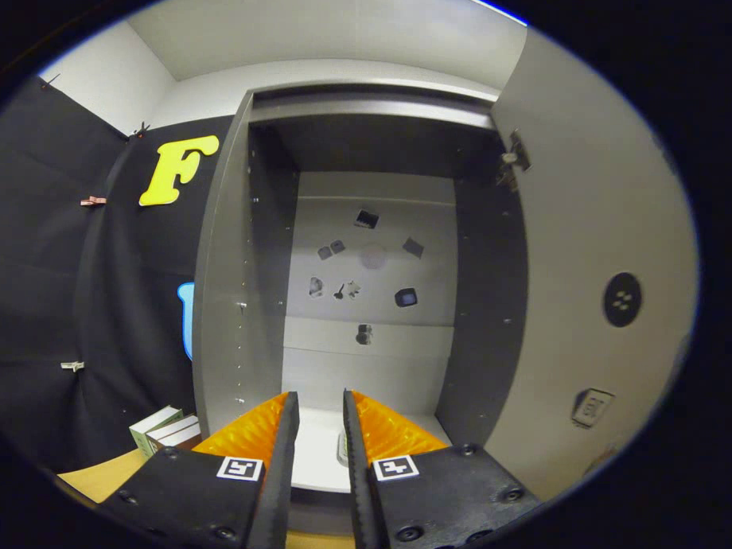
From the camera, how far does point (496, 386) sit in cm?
27.3

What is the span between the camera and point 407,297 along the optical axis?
1.644 ft

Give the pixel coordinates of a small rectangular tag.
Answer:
(593, 406)

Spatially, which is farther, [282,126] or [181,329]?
[181,329]

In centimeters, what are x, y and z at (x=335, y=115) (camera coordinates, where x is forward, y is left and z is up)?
(28.6, 3.0, 24.3)

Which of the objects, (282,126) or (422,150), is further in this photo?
(422,150)

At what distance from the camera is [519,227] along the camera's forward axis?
0.266 m

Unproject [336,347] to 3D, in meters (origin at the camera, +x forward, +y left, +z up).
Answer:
(0.486, 0.055, -0.162)

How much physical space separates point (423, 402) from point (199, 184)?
867 mm

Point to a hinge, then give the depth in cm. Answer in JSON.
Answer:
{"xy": [513, 161], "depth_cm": 25.5}

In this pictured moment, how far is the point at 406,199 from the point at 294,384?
498 mm

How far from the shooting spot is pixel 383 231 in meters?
0.518

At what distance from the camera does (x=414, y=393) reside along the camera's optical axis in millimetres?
478

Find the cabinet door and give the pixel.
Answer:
[596,248]

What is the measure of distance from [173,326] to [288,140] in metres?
0.593

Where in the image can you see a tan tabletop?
[107, 473]

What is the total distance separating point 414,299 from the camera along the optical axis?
0.501 metres

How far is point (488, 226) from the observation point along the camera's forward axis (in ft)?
1.190

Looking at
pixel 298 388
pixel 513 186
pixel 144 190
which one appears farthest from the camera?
pixel 144 190

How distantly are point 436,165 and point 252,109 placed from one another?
13.66 inches

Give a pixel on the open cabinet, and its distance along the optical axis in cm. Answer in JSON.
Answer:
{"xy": [223, 302], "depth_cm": 26.3}

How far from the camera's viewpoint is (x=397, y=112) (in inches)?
10.99

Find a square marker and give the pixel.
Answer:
(239, 469)
